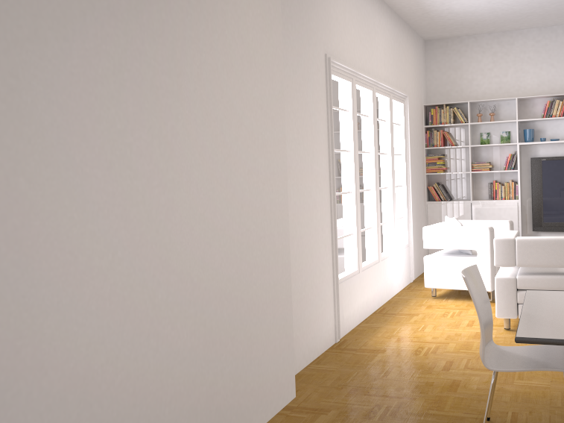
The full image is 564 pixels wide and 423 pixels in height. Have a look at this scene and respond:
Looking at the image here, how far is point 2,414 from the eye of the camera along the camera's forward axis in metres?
2.13

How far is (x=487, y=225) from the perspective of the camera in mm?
8134

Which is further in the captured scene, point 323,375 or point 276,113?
point 323,375

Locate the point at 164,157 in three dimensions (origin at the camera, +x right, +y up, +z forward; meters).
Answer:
(-0.54, 0.24, 3.01)

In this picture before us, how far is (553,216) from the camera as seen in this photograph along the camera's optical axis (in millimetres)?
9480

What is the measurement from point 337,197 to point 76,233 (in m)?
3.88

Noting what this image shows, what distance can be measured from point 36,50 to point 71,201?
0.54 metres

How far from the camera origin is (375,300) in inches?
280

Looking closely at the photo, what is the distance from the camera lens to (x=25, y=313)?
2.22m

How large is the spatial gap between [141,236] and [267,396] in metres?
1.65

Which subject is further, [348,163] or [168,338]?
[348,163]

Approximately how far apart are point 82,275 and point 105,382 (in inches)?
17.6

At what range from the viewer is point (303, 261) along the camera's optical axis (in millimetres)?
5139

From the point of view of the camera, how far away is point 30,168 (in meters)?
2.25

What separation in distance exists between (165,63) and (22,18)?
87 centimetres

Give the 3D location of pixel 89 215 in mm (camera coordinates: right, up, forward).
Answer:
(-735, -14, 2524)

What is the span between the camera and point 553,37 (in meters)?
9.49

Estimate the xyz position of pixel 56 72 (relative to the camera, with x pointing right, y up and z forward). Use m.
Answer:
(-0.81, 0.50, 2.37)

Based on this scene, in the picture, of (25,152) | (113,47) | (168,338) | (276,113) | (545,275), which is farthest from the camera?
(545,275)

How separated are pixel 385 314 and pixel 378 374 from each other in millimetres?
2077

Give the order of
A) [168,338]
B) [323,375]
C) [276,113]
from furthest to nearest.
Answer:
[323,375]
[276,113]
[168,338]

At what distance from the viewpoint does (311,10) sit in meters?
5.41

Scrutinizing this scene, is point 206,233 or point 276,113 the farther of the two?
point 276,113
